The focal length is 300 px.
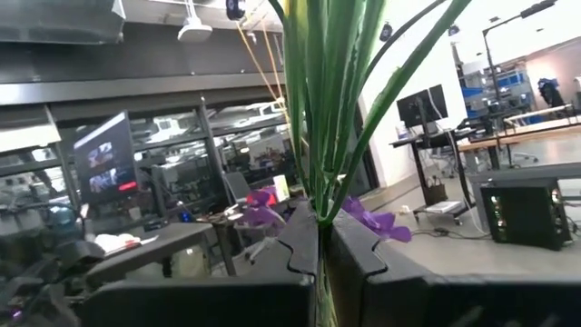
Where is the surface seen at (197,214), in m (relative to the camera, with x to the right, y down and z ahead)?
(-1.217, 0.634, 3.622)

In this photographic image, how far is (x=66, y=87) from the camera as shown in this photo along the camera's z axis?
2882 millimetres

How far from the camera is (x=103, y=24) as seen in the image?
2600 millimetres

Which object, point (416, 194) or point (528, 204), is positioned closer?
point (528, 204)

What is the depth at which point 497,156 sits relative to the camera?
276.6 centimetres

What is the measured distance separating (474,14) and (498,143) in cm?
326.4

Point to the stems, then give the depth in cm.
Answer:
(320, 100), 9.3 cm

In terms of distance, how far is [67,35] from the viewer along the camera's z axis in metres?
2.616

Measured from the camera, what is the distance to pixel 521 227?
2220 mm

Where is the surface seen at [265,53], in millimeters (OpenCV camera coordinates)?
(-451, -1629, 4339)

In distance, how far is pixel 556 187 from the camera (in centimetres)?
208.6

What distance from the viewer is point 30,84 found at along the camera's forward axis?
272.4 cm

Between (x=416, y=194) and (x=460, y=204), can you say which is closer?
(x=460, y=204)

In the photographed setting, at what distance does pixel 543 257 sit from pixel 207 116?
3606 millimetres

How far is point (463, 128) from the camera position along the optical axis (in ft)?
9.398

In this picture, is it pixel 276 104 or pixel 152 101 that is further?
pixel 276 104

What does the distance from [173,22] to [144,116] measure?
1.196 m

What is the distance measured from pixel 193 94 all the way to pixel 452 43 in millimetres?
4452
